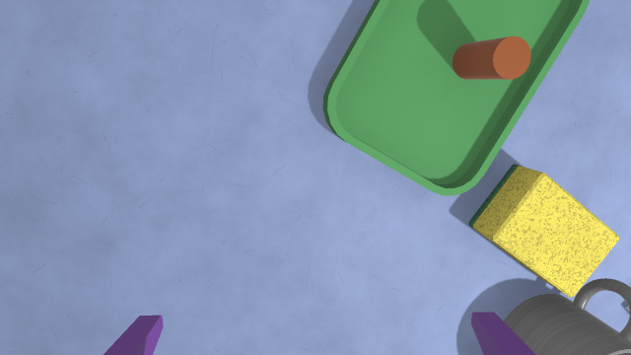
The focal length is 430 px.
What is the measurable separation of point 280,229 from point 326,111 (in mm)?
96

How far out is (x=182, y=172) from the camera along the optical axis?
30.3 centimetres

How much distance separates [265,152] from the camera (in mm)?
311

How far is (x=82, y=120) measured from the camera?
284 mm

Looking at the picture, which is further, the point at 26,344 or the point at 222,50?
the point at 26,344

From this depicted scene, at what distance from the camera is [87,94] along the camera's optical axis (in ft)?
0.921

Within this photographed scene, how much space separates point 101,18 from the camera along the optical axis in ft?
0.894

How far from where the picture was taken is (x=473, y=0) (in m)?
0.311

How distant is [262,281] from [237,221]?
5.4cm

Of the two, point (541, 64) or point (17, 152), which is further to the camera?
point (541, 64)

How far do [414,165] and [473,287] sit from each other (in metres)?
0.127

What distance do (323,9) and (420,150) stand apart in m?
0.127

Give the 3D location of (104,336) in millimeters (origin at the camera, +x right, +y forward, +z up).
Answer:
(-159, 319, -120)

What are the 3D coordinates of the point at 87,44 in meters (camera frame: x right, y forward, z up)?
(-0.147, 0.274, 0.086)

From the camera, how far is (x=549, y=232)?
1.070 ft

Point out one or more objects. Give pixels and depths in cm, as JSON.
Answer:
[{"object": "cylinder", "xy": [492, 59], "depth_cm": 26.8}, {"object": "tray", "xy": [423, 94], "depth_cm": 32.0}, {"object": "sponge", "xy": [544, 229], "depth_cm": 32.5}, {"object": "mug", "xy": [571, 323], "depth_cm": 34.1}]

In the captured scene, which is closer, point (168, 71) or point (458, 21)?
point (168, 71)

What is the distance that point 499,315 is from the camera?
0.382m
